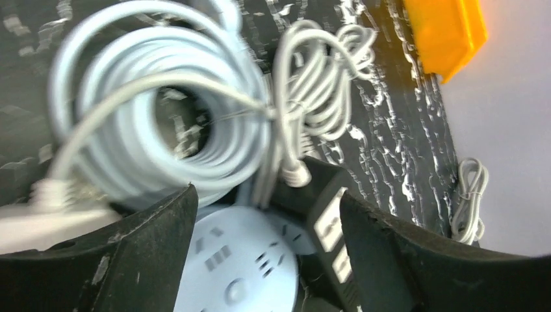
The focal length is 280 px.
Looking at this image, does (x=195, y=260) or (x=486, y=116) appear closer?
(x=195, y=260)

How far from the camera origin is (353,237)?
12.2cm

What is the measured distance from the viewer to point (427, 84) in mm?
499

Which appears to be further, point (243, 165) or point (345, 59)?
point (345, 59)

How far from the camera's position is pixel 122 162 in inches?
5.47

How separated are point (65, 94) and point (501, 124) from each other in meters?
0.677

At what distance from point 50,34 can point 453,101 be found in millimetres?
653

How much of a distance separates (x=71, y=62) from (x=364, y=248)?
0.171 meters

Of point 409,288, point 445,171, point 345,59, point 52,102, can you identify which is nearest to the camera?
point 409,288

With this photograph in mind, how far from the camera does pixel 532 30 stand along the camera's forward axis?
0.462 m

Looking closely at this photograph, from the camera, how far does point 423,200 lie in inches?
17.33

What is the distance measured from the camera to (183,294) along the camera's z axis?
15.6cm

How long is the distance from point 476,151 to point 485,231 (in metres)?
0.191

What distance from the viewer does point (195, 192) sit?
144 mm

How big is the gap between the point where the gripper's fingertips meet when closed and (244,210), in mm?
44

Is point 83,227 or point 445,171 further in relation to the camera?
point 445,171

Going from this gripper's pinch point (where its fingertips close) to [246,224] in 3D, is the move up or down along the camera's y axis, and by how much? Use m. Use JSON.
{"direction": "down", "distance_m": 0.026}

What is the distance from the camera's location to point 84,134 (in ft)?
0.411

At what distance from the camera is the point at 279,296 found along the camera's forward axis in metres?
0.199

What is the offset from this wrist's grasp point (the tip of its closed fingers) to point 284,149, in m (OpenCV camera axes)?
(0.012, -0.024, 0.047)

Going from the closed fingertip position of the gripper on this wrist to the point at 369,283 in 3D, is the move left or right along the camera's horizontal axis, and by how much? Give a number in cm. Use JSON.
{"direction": "right", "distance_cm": 3.8}

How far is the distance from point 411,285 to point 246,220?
0.419ft

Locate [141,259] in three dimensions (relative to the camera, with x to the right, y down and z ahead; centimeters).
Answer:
(-4.0, 3.1, 8.5)

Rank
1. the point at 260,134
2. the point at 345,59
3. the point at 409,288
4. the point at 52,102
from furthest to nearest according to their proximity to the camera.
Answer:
the point at 345,59
the point at 260,134
the point at 52,102
the point at 409,288

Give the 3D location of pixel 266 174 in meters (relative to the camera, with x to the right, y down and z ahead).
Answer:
(-0.003, 0.011, 0.196)

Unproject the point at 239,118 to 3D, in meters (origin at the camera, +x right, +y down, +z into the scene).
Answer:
(-0.020, -0.026, 0.182)
